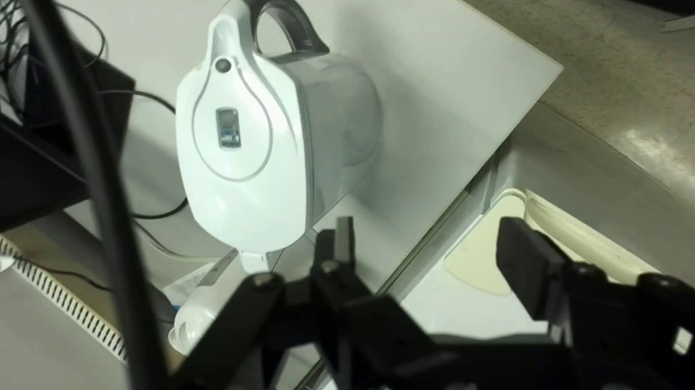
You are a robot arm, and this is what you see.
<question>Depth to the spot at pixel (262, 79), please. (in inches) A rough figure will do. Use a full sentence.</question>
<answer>The depth at the spot at pixel (262, 79) is 14 inches.</answer>
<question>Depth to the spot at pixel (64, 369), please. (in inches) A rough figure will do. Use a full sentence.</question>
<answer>The spot at pixel (64, 369) has a depth from the camera of 31 inches.</answer>
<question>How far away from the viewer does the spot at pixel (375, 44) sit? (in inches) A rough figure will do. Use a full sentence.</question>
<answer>Seen from the camera, the spot at pixel (375, 44) lies at a depth of 23 inches.</answer>
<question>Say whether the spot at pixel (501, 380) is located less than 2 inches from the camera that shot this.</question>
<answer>no</answer>
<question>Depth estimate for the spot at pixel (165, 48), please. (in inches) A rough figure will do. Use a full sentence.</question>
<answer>The range from the camera to the spot at pixel (165, 48) is 28 inches.</answer>
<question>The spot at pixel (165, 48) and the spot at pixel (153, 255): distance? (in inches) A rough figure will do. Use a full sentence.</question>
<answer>Taking depth into account, the spot at pixel (165, 48) and the spot at pixel (153, 255) are 17 inches apart.</answer>
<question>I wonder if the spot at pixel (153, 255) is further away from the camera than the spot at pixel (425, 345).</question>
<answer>yes</answer>
